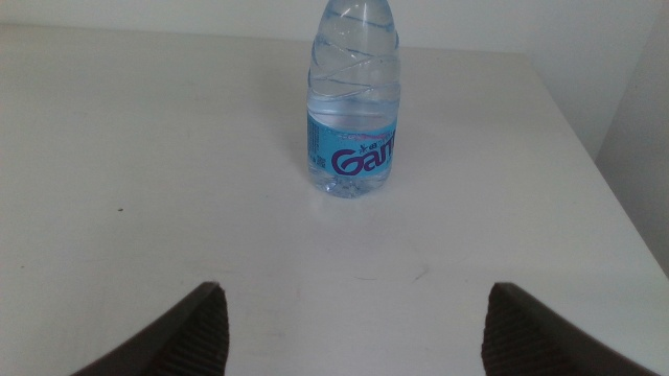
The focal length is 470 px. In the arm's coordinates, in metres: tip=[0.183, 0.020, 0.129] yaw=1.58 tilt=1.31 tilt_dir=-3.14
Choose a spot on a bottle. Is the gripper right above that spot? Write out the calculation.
Bottle: pixel (353, 71)
Where the gripper would land: below the image
Offset right in the image: about 0.004 m
Offset up in the image: about 0.207 m
Image right, in the arm's axes = (cos(yaw), sin(yaw)) = (cos(1.58), sin(1.58)) = (-0.009, 1.000)
Image up, in the arm's axes = (-sin(yaw), cos(yaw)) = (-1.000, -0.009)
Move = offset right * image right + offset up * image up = 0.004 * (-0.009, 1.000) + 0.207 * (-1.000, -0.009) = (-0.207, 0.002) m
Goal = tip + move = (0.183, 0.020) + (-0.207, 0.002) = (-0.024, 0.022) m
Length of the move = sqrt((-0.207)^2 + 0.002^2) = 0.207 m
Lined up (within 0.02 m)? 0.207 >= 0.02, so no
